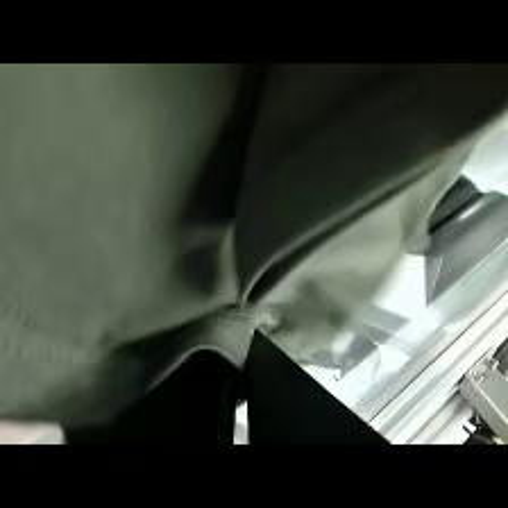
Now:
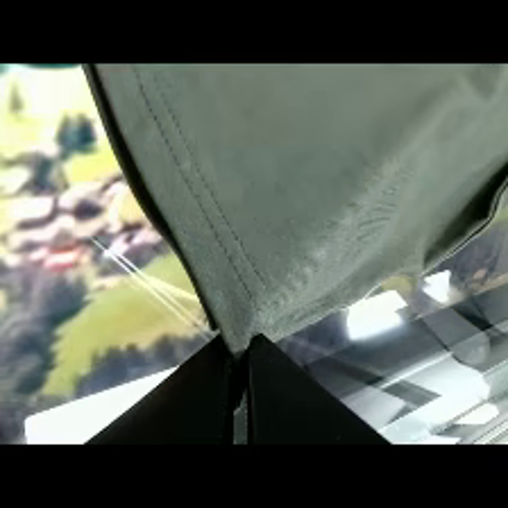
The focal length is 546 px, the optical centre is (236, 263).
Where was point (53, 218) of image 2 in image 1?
out of view
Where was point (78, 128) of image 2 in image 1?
out of view
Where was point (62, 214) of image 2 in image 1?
out of view
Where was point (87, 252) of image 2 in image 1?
out of view
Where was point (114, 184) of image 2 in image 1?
out of view
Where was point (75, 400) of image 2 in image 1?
out of view
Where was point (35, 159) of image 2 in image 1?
out of view
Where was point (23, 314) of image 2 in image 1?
out of view
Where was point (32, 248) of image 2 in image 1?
out of view
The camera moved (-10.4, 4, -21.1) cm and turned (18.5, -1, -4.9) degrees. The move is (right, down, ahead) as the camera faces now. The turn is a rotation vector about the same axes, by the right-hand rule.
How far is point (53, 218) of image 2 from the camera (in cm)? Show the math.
In image 1: out of view, so can't triangulate
Depth by eye ≈ 19.3 cm
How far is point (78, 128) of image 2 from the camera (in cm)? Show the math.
In image 1: out of view, so can't triangulate
Depth by eye ≈ 18.6 cm
